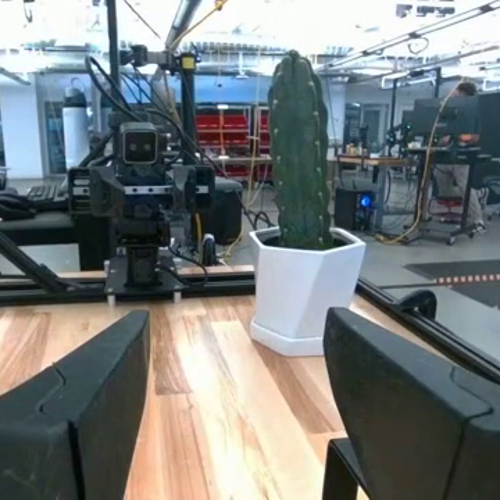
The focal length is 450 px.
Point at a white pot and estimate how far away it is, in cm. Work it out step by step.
Position in the image: (307, 278)
Opposite edges: (256, 291), (353, 291)
Size in pixels = 353 - 256 = 97 px
True size ≈ 12.9 cm
Depth = focal length · true size / size in pixels = 450 · 12.9 / 97 = 59.8 cm
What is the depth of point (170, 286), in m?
0.797
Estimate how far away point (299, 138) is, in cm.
53.1
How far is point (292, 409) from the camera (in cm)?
49.0
